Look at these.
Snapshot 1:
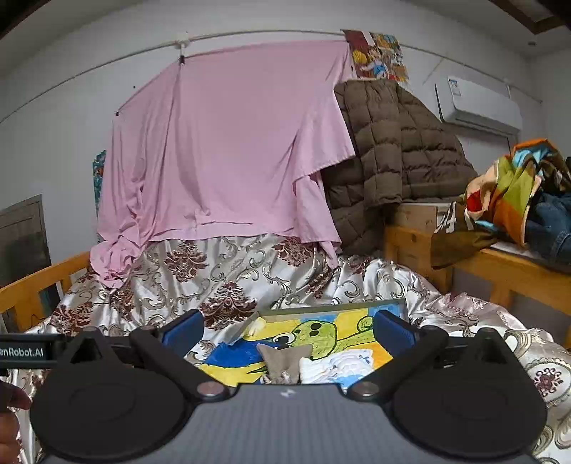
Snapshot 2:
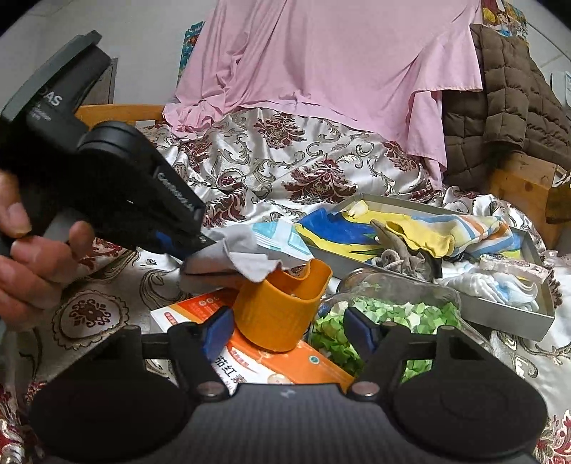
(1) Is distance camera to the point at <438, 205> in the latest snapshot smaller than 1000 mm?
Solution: yes
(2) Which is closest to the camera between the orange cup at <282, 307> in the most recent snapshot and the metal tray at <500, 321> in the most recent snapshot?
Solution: The orange cup is nearer the lens.
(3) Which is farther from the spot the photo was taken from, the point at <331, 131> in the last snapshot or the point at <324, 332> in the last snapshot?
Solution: the point at <331, 131> in the last snapshot
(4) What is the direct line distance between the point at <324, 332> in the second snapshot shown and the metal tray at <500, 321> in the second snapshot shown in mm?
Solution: It comes to 194 mm.
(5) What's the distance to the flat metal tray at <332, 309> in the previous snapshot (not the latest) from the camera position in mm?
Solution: Looks like 559 mm.
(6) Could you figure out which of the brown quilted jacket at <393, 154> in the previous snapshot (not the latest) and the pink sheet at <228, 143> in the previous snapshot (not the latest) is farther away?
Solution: The more distant is the pink sheet.
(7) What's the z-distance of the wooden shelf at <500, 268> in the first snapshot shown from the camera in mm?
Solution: Depth: 360 mm.
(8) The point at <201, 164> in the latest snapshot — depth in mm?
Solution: It's 576 mm away.
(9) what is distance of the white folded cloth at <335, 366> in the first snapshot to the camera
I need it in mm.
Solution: 366 mm from the camera.
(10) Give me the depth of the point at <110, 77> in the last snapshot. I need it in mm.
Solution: Its depth is about 1055 mm.
